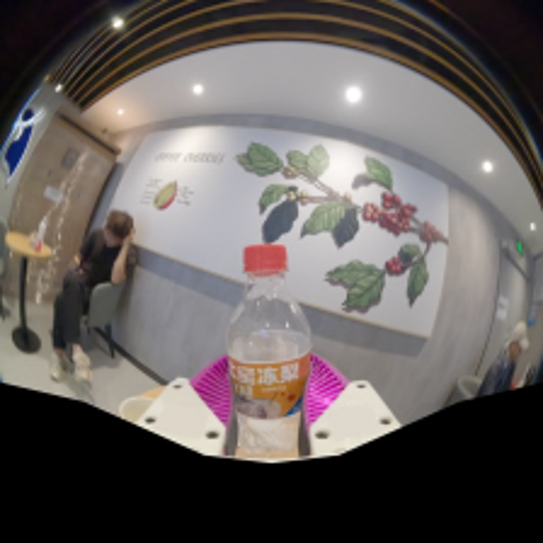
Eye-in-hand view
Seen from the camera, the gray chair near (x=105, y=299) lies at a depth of 1.173 meters.
